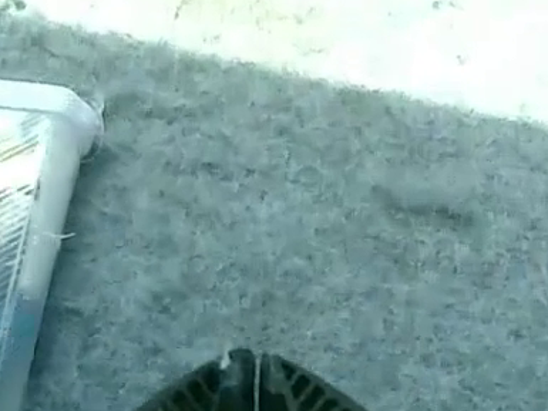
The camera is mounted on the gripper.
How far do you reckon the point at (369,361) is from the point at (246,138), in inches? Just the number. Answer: 3.3
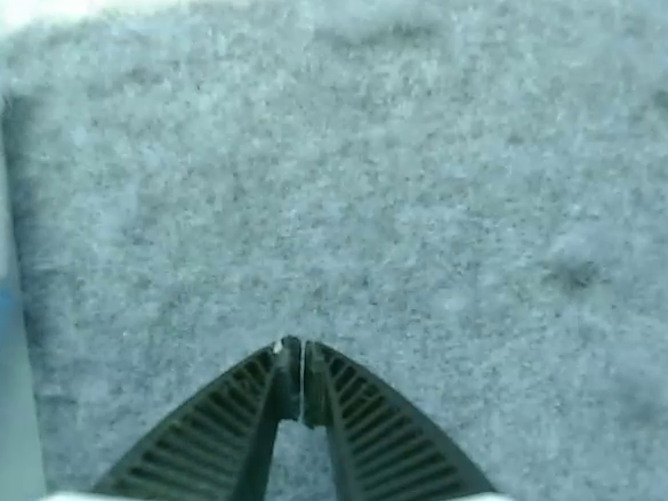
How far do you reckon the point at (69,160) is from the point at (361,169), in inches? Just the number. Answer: 3.3
